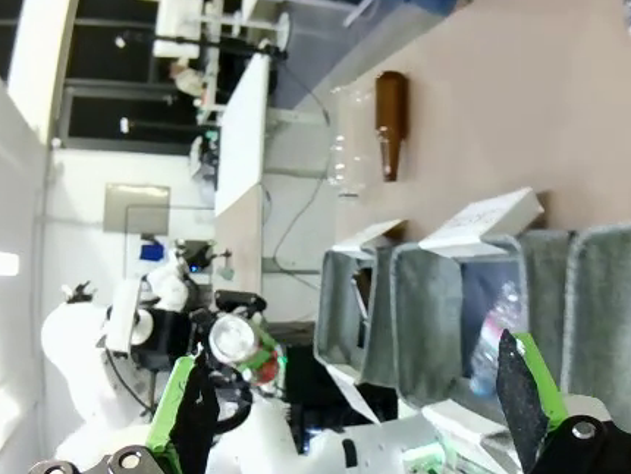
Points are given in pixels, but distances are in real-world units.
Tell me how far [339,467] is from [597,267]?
2.299ft

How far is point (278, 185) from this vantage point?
2.317 metres

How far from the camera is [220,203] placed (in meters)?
2.766

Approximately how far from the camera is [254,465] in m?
0.921

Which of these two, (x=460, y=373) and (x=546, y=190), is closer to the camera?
(x=546, y=190)

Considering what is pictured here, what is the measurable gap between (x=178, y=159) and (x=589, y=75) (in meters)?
5.313

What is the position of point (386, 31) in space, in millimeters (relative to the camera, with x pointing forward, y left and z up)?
(2919, -405, 1184)

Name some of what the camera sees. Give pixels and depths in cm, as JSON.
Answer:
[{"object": "CAN basket", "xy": [597, 295], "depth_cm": 42.1}]

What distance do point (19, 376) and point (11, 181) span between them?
5.523ft

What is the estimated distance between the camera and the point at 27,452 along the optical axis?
154.96 inches

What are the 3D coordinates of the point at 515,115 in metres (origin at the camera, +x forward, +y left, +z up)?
(0.629, -0.251, 0.153)

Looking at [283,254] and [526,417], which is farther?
[283,254]

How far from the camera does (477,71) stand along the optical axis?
2.324ft

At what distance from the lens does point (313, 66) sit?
13.539 ft

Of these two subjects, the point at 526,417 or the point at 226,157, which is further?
the point at 226,157

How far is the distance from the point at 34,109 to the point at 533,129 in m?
5.186

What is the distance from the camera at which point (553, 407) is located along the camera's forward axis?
114mm

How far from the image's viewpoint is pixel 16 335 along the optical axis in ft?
13.502
